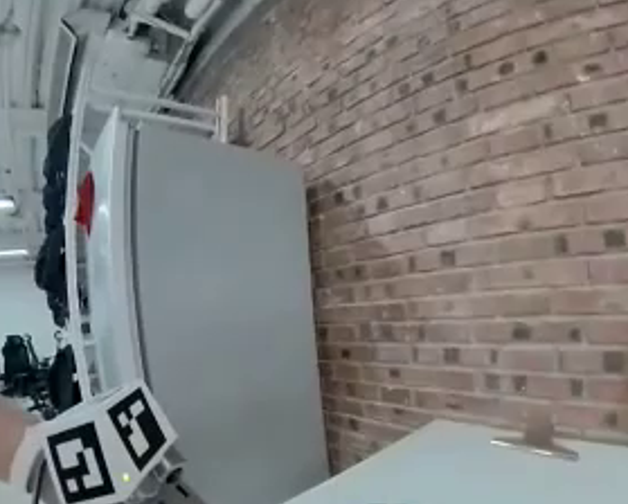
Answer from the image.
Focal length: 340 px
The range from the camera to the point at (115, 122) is 74.0 centimetres.
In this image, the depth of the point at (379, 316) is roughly 91.6 centimetres.
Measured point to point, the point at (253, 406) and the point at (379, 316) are 42.2 centimetres apart.
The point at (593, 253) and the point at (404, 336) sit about 49.9 centimetres from each other.
